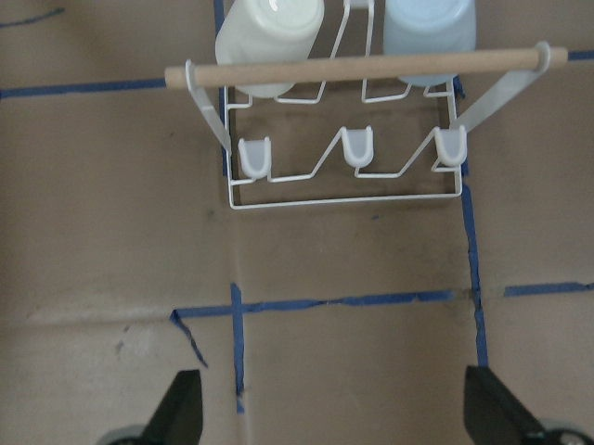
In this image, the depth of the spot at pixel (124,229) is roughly 436 millimeters.
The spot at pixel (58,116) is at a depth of 444 millimeters.
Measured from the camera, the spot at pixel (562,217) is 435 millimeters away.
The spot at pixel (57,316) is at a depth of 430 millimeters.
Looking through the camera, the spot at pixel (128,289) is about 432 millimeters away.
